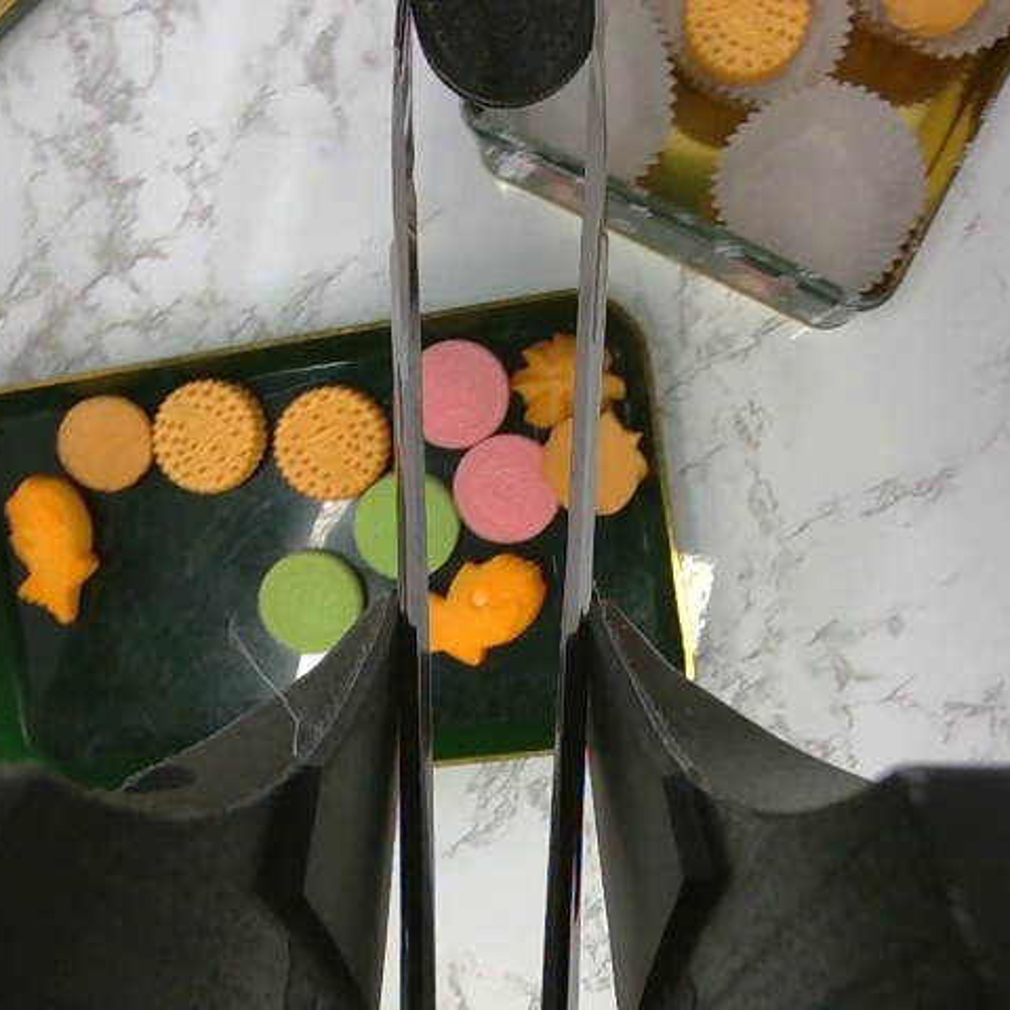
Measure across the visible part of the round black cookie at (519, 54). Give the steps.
Physical size ≈ 3.9 cm
Opposite edges: (423, 54), (588, 54)
Size in pixels = 588 - 423 = 165 px
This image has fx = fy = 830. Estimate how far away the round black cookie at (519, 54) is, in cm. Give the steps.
Depth = focal length × physical size / size in pixels = 830 × 3.9 / 165 = 19.6 cm
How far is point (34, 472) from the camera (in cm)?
37.0
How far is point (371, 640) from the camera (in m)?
0.12
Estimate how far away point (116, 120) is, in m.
0.36
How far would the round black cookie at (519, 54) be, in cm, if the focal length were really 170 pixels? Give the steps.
Depth = focal length × physical size / size in pixels = 170 × 3.9 / 165 = 4.0 cm
